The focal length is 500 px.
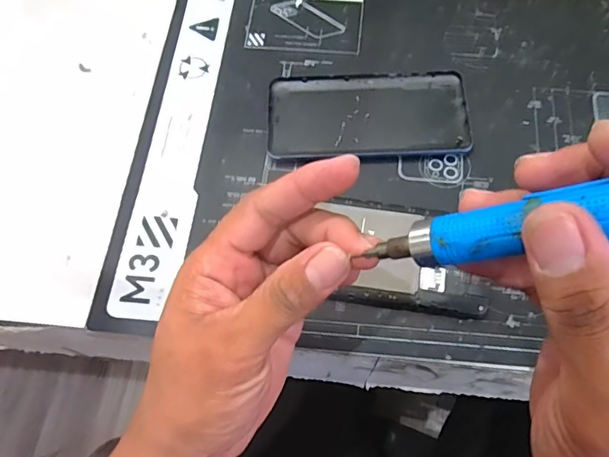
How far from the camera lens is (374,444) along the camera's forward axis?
0.547 meters

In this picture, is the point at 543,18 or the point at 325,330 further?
the point at 543,18

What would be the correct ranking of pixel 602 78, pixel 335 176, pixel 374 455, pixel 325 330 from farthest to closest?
pixel 374 455 → pixel 602 78 → pixel 325 330 → pixel 335 176

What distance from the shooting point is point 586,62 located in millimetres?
393

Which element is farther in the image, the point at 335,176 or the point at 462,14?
the point at 462,14

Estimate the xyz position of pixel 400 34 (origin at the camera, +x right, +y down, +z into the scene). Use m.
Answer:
(0.080, -0.158, 0.419)

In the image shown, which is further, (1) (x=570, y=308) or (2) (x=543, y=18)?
(2) (x=543, y=18)

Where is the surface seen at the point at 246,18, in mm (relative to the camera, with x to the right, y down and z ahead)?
(-47, -174, 436)

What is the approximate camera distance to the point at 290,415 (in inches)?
18.78

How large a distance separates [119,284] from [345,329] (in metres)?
0.150

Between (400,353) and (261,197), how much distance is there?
14.7cm

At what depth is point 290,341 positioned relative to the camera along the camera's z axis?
0.887ft

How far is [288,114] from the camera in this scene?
38.8 cm

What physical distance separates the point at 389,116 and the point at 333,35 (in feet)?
0.302

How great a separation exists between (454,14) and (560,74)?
10.0cm

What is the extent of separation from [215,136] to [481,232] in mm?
264

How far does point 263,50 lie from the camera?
1.371 ft

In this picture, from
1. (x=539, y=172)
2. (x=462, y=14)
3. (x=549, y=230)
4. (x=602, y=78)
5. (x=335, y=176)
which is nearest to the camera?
(x=549, y=230)

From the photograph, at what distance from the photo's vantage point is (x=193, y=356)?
0.211m

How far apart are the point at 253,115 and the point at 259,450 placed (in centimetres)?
30.1

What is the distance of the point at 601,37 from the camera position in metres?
0.403

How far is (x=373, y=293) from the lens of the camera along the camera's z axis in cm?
31.7

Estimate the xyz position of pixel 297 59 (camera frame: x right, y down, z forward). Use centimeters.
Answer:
(-0.4, -13.4, 41.2)
